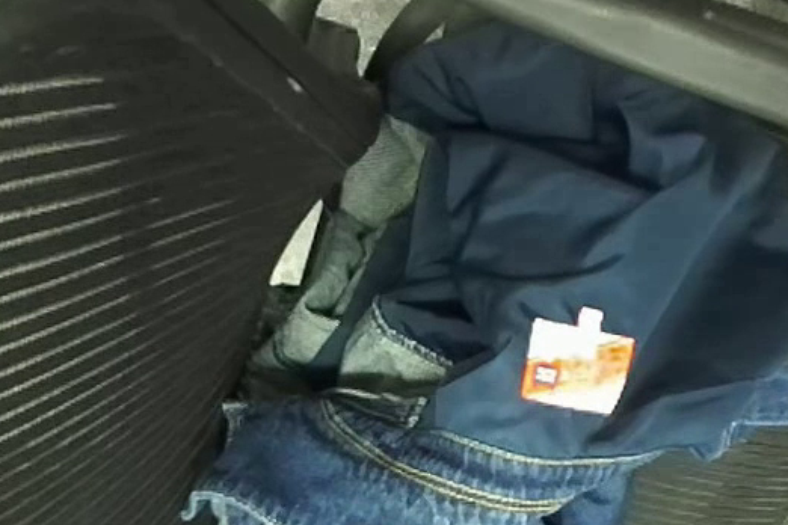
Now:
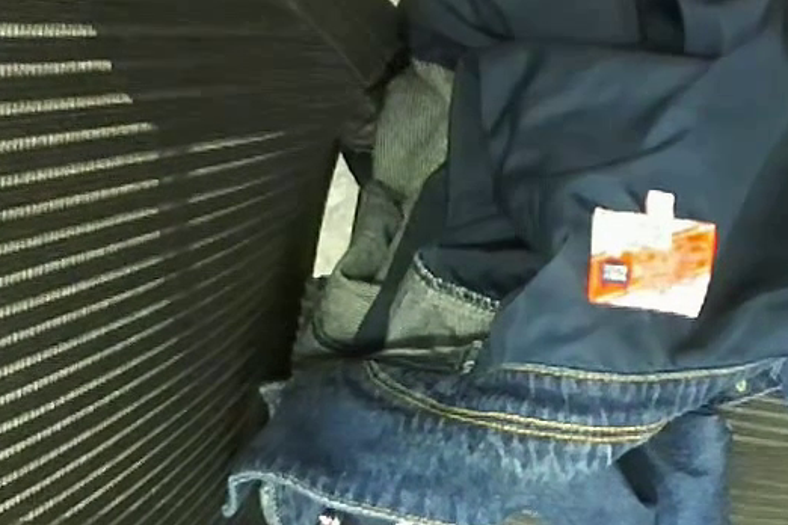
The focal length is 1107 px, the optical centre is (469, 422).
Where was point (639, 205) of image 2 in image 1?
[572, 319]
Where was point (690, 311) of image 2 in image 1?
[605, 409]
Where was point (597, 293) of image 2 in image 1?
[528, 391]
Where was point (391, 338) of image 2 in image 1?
[345, 372]
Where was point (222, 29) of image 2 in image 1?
[240, 150]
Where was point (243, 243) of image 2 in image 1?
[229, 299]
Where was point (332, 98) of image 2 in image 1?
[319, 177]
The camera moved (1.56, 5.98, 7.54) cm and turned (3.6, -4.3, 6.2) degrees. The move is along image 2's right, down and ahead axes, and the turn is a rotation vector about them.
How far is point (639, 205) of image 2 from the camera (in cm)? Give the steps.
Same point in image 1: (572, 319)
Lens distortion: small
With the camera's turn undone = (572, 319) rotated by (-3.6, 4.3, -6.2) degrees = (648, 373)
Disparity in y = 373 - 205 = 168 px
Pixels from centre = 373 - 422 = -49 px
Depth = (focal length * move down - pixels from centre * move ahead) / disparity = (1107 * 5.98 - (-49) * 7.54) / 168 = (6619.86 - (-369.46)) / 168 = 6989.32 / 168 = 41.6 cm
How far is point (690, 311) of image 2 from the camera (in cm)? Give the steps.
Same point in image 1: (605, 409)
Lens distortion: small
With the camera's turn undone = (605, 409) rotated by (-3.6, 4.3, -6.2) degrees = (692, 459)
Disparity in y = 459 - 311 = 148 px
Pixels from centre = 459 - 422 = 37 px
Depth = (focal length * move down - pixels from centre * move ahead) / disparity = (1107 * 5.98 - 37 * 7.54) / 148 = (6619.86 - 278.98) / 148 = 6340.88 / 148 = 42.8 cm
